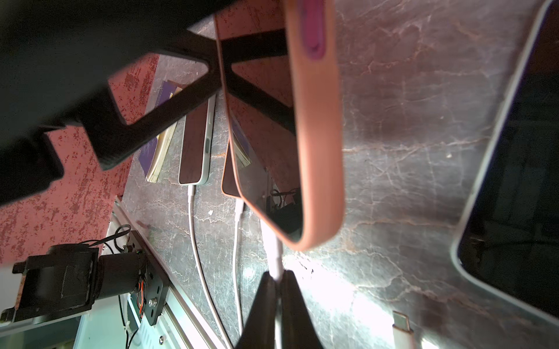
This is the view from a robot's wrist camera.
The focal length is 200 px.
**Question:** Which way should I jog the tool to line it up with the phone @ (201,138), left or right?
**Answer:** Left

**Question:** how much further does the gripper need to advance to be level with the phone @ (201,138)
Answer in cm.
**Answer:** 23.1 centimeters

